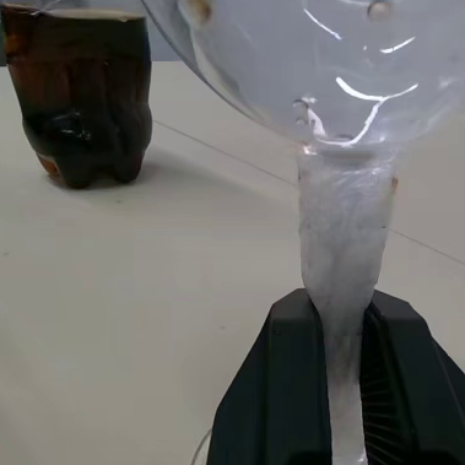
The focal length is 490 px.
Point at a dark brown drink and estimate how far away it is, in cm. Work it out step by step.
Position in the image: (79, 64)
Edges: (75, 9), (78, 186)
Apparent size = sqrt((78 - 75)^2 + (186 - 9)^2) = 177 px
Physical size: about 8.9 cm
Distance from the camera = focal length * physical size / apparent size = 490 * 8.9 / 177 = 24.6 cm
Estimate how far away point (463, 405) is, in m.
0.064
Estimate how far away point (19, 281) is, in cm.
18.9
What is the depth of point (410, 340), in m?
0.073
